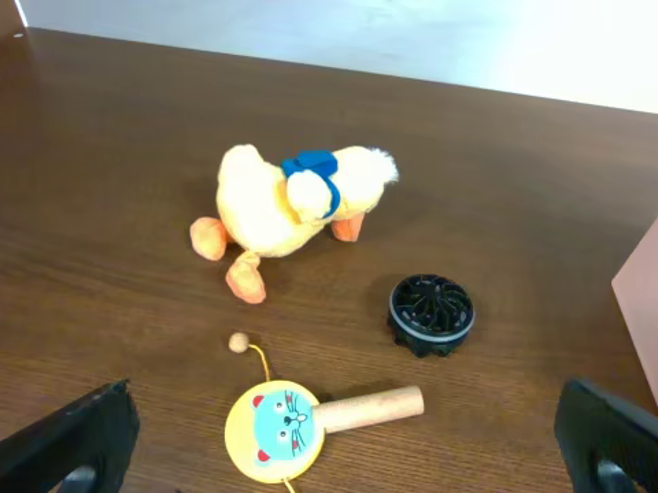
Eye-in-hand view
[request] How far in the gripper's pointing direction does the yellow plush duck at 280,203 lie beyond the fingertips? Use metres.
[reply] 0.193 metres
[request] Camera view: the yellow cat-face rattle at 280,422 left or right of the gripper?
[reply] left
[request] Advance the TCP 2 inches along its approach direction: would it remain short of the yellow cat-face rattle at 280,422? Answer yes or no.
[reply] yes
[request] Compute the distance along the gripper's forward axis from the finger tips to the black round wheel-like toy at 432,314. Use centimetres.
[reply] 15.2 centimetres
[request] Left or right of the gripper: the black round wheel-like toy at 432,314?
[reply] right
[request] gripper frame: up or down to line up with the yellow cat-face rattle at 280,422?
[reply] down
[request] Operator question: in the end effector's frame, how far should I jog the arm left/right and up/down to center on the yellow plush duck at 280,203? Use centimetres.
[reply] left by 4.3 centimetres, down by 2.6 centimetres
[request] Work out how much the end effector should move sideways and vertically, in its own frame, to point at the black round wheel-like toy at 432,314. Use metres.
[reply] right by 0.050 metres, down by 0.082 metres
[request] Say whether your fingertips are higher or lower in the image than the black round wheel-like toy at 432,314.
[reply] lower
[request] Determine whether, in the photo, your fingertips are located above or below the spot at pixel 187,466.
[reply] above
